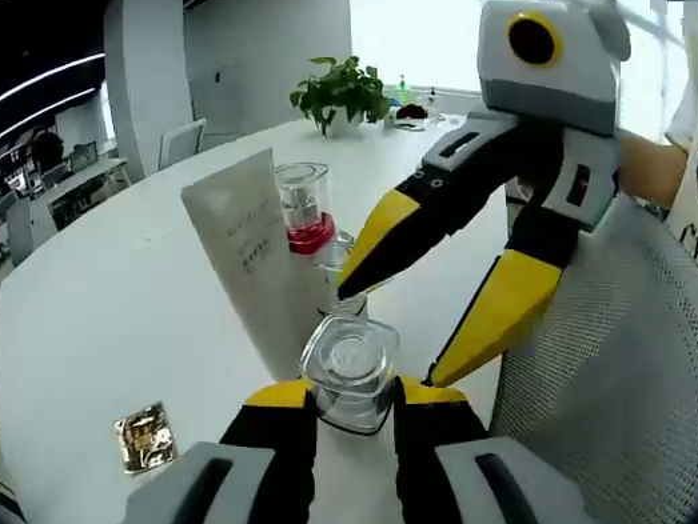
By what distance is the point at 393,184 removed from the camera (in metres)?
0.572

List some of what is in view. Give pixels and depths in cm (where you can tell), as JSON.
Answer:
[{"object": "clear-capped bottle", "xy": [346, 374]}, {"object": "gold sachet", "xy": [144, 439], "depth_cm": 16.4}, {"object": "white table", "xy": [104, 315]}, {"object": "white tube", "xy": [247, 255], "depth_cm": 13.1}, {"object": "red-necked glass bottle", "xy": [303, 210]}, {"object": "mesh chair", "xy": [609, 383]}]

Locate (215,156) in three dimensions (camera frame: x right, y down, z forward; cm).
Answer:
(-51.0, -39.6, 93.7)

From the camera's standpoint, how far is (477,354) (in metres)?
0.072

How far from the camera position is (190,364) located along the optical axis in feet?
0.781

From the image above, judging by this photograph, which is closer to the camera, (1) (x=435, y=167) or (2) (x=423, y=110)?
(1) (x=435, y=167)

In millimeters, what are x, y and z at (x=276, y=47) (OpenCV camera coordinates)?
(-725, -2126, 2146)

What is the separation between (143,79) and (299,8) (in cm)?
162.3

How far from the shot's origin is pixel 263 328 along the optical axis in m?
0.154

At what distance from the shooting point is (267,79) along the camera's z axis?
237.8cm

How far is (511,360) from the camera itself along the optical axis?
0.218 meters

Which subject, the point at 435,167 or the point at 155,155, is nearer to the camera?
the point at 435,167

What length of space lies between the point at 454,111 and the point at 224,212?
244.6 cm

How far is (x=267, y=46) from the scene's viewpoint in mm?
2159

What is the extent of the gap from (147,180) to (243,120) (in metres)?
2.371

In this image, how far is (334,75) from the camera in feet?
2.803

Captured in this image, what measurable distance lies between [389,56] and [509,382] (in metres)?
2.566

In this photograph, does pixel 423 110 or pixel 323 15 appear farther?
pixel 323 15
